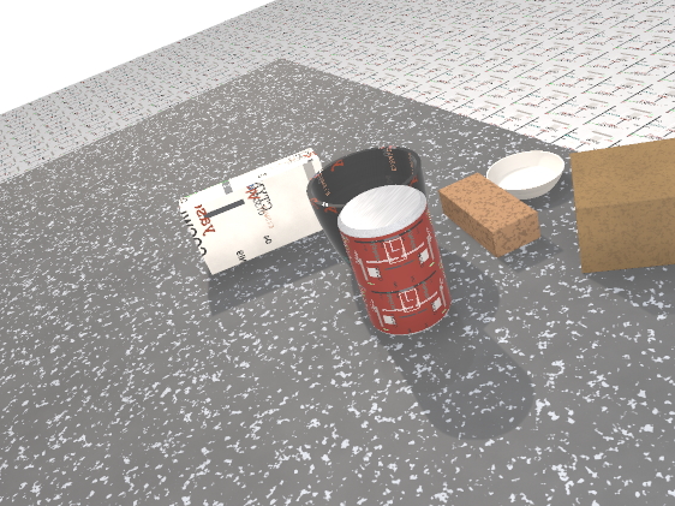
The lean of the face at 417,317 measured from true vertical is 0°.
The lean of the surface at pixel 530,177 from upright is 90°.
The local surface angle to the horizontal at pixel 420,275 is 90°.
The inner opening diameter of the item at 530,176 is 8 cm.
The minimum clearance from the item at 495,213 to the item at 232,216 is 12 cm.
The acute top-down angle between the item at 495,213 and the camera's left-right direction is 70°.
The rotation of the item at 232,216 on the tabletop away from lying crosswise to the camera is 16°.
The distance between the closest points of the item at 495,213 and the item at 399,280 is 6 cm.
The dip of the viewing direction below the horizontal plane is 31°.
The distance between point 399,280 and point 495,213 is 15 cm.
